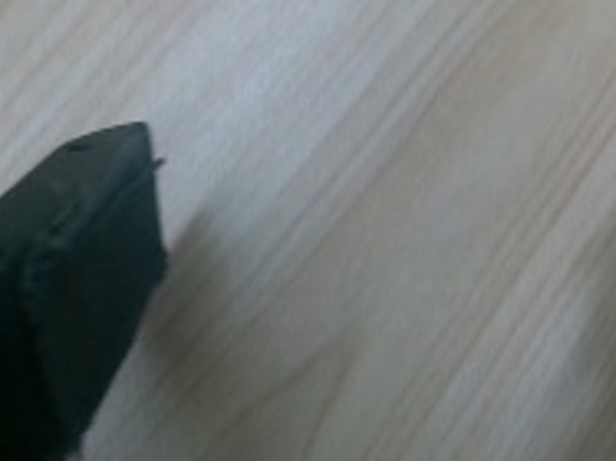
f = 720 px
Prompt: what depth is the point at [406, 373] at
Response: 100 mm

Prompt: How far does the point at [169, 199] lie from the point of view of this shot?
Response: 111 mm

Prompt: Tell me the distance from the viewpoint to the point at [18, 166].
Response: 114 mm

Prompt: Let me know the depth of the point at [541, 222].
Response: 104 mm

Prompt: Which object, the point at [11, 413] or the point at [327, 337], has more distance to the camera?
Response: The point at [327, 337]

